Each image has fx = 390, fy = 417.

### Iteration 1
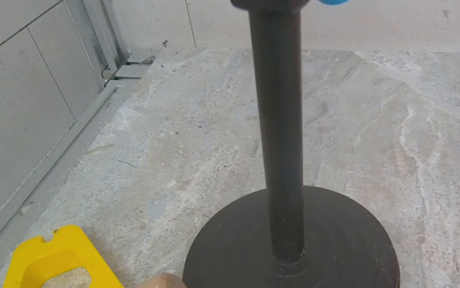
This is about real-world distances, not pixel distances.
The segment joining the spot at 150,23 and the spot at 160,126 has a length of 0.17 m.

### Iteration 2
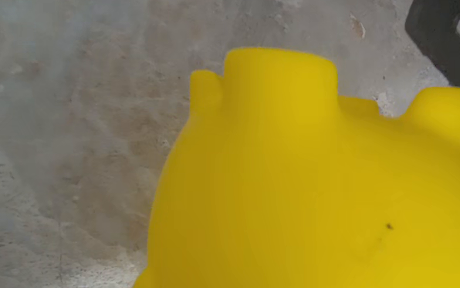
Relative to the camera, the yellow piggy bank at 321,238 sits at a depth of 0.08 m.
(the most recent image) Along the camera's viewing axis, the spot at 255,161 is 0.09 m out.

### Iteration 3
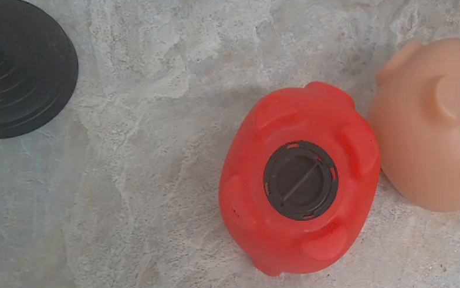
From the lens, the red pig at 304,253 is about 0.23 m away.
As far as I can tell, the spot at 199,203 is 0.32 m from the camera.
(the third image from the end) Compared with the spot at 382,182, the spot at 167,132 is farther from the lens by 0.08 m.
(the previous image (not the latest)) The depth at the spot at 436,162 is 0.09 m.
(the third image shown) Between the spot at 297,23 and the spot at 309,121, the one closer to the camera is the spot at 309,121.
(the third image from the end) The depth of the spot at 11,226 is 0.29 m.
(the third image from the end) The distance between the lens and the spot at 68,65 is 0.42 m.
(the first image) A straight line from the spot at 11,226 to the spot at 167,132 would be 0.12 m long.
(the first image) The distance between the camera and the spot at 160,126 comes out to 0.33 m.
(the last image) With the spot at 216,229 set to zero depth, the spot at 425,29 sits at 0.08 m.
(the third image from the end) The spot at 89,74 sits 0.43 m from the camera.
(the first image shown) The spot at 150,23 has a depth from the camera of 0.46 m.
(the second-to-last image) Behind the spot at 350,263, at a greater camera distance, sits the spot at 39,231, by 0.07 m.
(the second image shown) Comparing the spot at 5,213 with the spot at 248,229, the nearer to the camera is the spot at 248,229.
